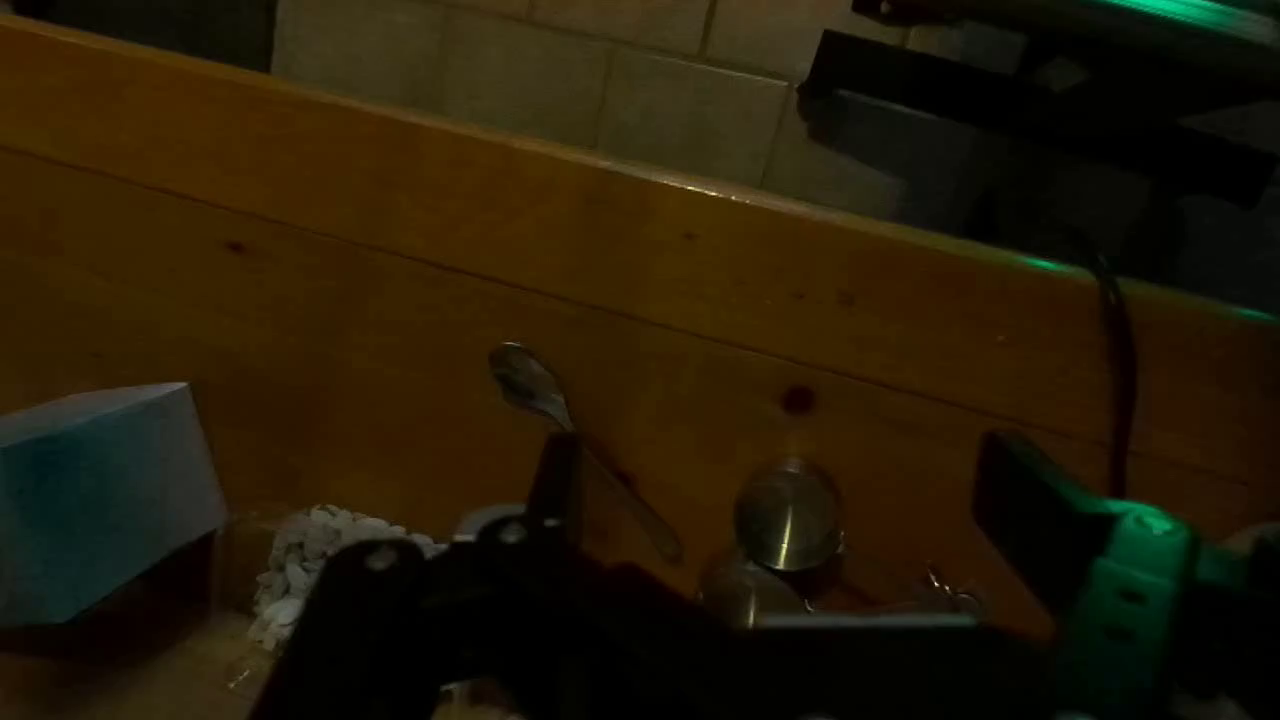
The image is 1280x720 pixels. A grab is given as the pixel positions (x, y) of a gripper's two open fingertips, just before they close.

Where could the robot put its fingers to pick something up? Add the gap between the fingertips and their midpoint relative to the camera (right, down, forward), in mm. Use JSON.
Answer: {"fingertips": [[490, 385], [568, 364]], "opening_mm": 55, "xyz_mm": [-73, 7, 456]}

